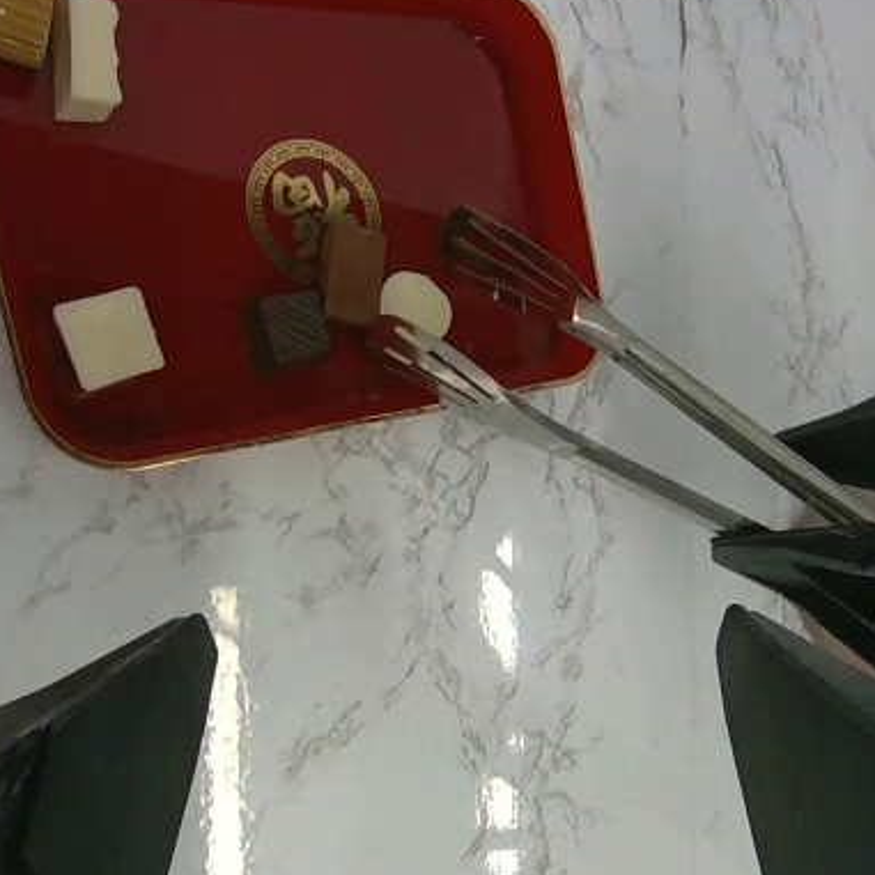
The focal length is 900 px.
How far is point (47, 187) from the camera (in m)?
0.289
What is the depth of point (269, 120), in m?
0.332
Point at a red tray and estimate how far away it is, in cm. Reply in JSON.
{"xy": [407, 93], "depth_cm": 36.5}
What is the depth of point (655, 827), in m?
0.439
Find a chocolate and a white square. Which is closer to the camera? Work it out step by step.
Chocolate: pixel (352, 269), depth ≈ 33.1 cm
White square: pixel (106, 331), depth ≈ 28.1 cm
Depths: 28.1 < 33.1
Closer: white square
